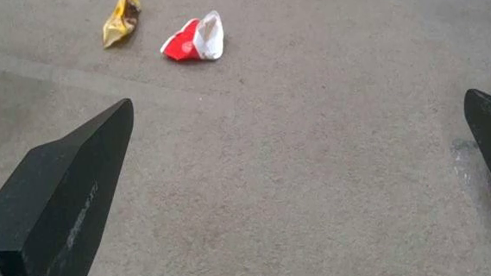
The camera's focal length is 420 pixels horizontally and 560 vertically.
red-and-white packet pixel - (195,40)
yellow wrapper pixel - (121,18)
